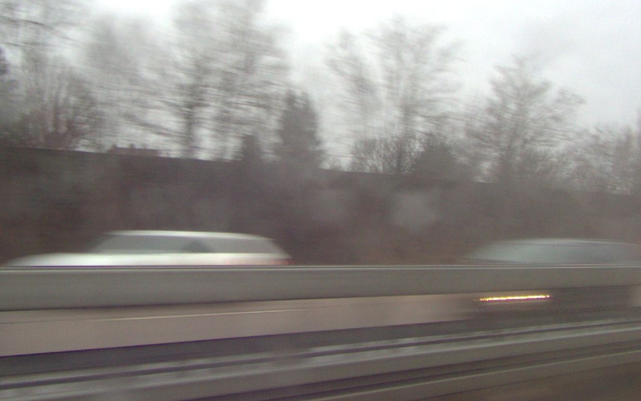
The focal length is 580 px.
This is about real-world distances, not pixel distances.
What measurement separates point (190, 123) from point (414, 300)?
77.0 ft

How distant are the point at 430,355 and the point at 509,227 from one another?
3822 cm

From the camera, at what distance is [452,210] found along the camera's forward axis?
3179 centimetres

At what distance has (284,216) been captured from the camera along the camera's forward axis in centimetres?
2920

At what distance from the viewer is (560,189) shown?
38.5m

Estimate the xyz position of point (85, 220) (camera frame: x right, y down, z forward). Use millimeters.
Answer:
(-9972, 792, 23460)

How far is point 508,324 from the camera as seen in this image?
17.3ft

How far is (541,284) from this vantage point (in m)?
5.18

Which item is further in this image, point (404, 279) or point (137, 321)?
point (404, 279)

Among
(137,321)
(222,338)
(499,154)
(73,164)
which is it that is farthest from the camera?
(499,154)

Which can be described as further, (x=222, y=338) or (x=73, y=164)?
(x=73, y=164)

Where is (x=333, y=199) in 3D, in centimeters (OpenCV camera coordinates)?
(54, -1, 2770)

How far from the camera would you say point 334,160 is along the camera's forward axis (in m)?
41.7

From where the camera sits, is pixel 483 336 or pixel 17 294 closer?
pixel 17 294

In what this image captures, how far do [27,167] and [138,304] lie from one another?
2375 cm

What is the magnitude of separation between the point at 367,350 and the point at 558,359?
170cm

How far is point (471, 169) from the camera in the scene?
115 feet

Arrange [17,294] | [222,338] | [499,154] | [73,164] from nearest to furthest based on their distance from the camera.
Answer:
1. [17,294]
2. [222,338]
3. [73,164]
4. [499,154]

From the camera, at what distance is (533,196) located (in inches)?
1494

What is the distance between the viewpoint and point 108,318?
2.72m

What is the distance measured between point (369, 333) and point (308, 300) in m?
1.38

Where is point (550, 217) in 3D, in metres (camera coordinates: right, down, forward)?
(14.65, 1.14, 40.03)

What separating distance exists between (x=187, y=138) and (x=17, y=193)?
26.3 feet
